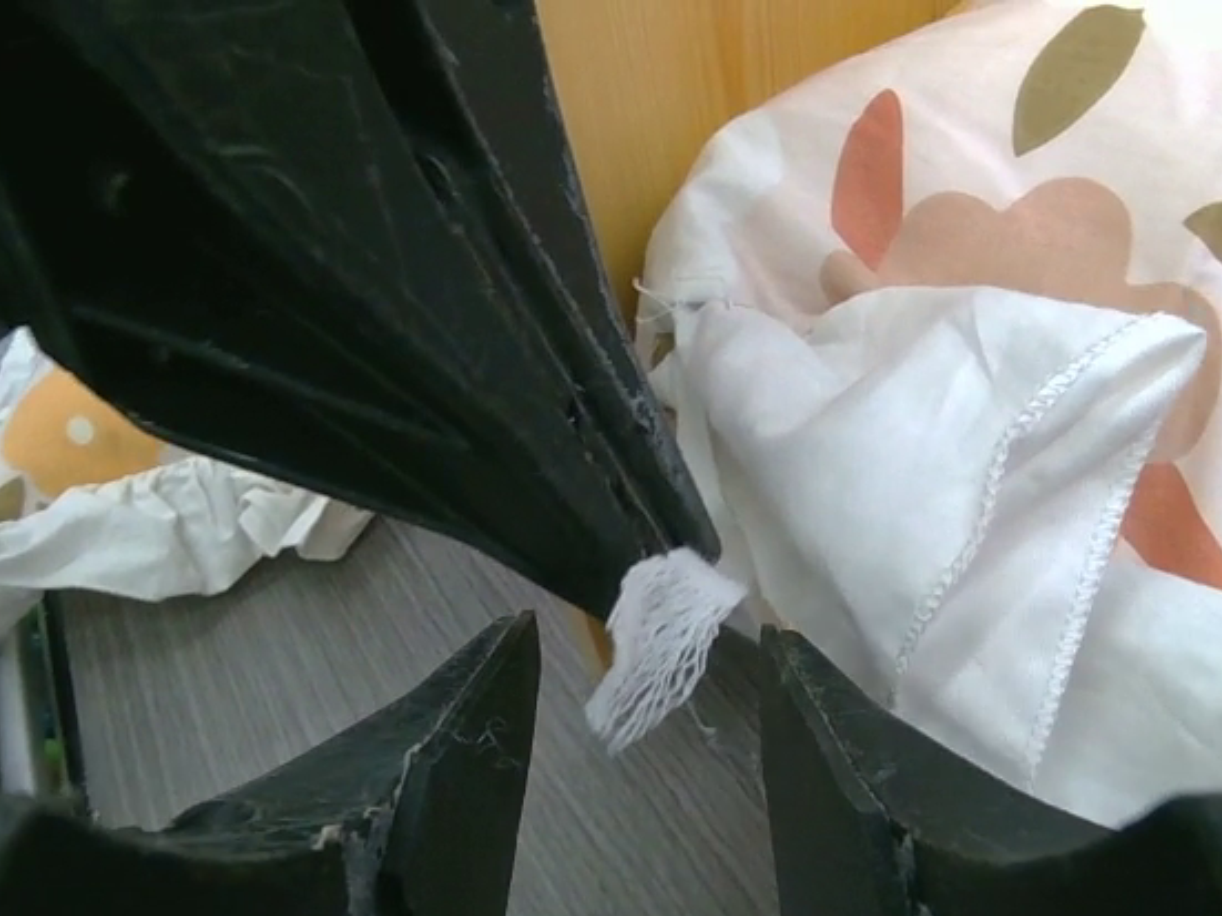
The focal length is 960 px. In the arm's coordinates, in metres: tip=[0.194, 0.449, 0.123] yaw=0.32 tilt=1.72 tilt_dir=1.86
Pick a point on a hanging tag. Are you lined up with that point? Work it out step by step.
Hanging tag: pixel (657, 646)
Spot straight below the gripper: (642, 644)
Offset right in the picture: about 0.009 m
Offset up in the picture: about -0.028 m
Picture right, in the arm's axes = (cos(yaw), sin(yaw)) = (cos(0.32), sin(0.32)) = (0.949, 0.315)
Picture up, in the arm's axes = (-sin(yaw), cos(yaw)) = (-0.315, 0.949)
Move = offset right * picture right + offset up * picture up = 0.009 * (0.949, 0.315) + (-0.028) * (-0.315, 0.949) = (0.017, -0.024) m
New position = tip + move = (0.194, 0.449) + (0.017, -0.024) = (0.211, 0.425) m
Distance to move = sqrt(0.017^2 + (-0.024)^2) = 0.029 m
Lined up (within 0.02 m)? 0.029 >= 0.02, so no
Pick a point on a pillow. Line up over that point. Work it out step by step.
Pillow: pixel (138, 500)
Spot straight below the gripper: (642, 644)
Offset right in the picture: about -0.191 m
Offset up in the picture: about 0.152 m
Picture right, in the arm's axes = (cos(yaw), sin(yaw)) = (cos(0.32), sin(0.32)) = (0.949, 0.315)
Picture up, in the arm's axes = (-sin(yaw), cos(yaw)) = (-0.315, 0.949)
Move = offset right * picture right + offset up * picture up = -0.191 * (0.949, 0.315) + 0.152 * (-0.315, 0.949) = (-0.229, 0.084) m
New position = tip + move = (0.194, 0.449) + (-0.229, 0.084) = (-0.035, 0.533) m
Distance to move = sqrt((-0.229)^2 + 0.084^2) = 0.244 m
Lined up before moving (within 0.02 m)? 0.244 >= 0.02, so no
